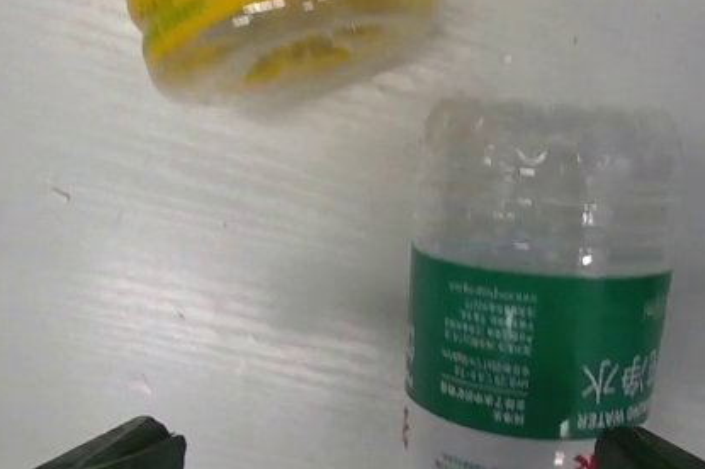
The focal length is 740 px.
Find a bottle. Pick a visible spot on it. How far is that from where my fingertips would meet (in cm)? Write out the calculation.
Where the fingertips would meet: pixel (384, 433), depth ≈ 14.9 cm
Bottle: pixel (269, 16), depth ≈ 13.9 cm
Forward = object depth − fingertip depth = 13.9 − 14.9 = -1.0 cm
Right of the fingertips ≈ -2.2 cm
Down from the fingertips ≈ -8.0 cm
Distance = √(forward² + right² + down²) = √((-1.0)² + (-2.2)² + (-8.0)²) = 8.4 cm
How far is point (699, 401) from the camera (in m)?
0.230
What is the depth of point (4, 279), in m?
0.225
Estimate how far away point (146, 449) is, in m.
0.131
